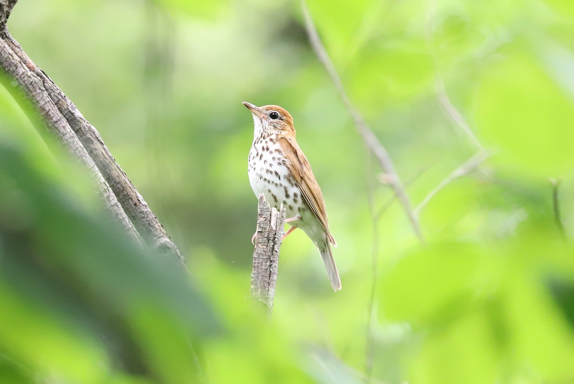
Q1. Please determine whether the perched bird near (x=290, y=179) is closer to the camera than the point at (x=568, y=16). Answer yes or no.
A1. No.

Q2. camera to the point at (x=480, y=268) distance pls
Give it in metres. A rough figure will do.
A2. About 0.38 metres.

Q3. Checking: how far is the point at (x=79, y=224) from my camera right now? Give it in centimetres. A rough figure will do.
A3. About 29 centimetres.

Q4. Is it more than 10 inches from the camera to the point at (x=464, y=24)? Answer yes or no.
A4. Yes.

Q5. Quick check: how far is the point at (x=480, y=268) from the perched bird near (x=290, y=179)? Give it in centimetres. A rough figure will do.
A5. About 42 centimetres.

